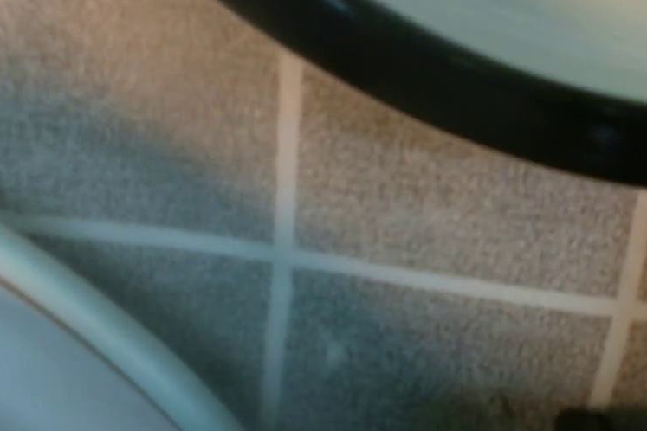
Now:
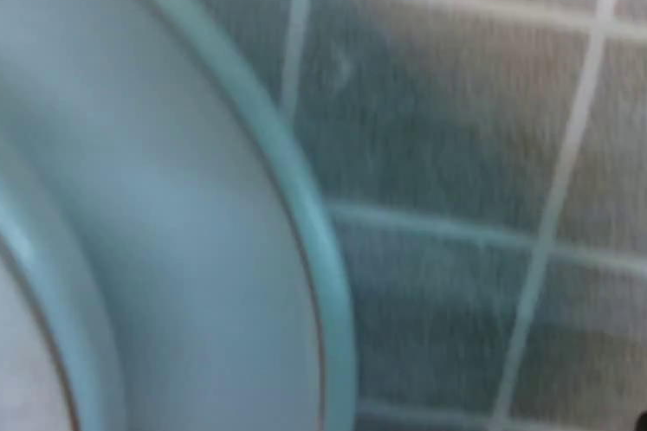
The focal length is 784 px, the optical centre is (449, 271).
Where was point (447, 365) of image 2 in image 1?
out of view
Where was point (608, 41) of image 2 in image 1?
[631, 320]
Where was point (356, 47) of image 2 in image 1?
[346, 332]
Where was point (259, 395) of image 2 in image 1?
out of view
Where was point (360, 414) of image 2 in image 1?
out of view
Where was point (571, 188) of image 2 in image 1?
out of view
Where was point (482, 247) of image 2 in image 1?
out of view
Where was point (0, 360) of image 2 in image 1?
out of view
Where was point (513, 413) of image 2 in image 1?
out of view
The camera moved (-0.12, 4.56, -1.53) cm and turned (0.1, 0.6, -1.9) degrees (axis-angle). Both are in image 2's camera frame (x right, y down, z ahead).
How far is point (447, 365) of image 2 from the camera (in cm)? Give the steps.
Same point in image 1: out of view, so can't triangulate
Estimated depth ≈ 15.0 cm
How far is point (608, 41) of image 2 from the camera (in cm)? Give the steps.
Same point in image 1: (631, 320)
Lens distortion: small
Without the rotation = (631, 320) rotated by (-0.1, -0.6, 1.9) degrees = (621, 327)
Shift in y = 327 - 41 = 286 px
Pixels from centre = 327 - 271 = 56 px
Depth = (focal length · move down - pixels from centre · move ahead) / shift = (784 · 4.56 - 56 · (-1.53)) / 286 = (3575.04 - (-85.68)) / 286 = 3660.72 / 286 = 12.8 cm
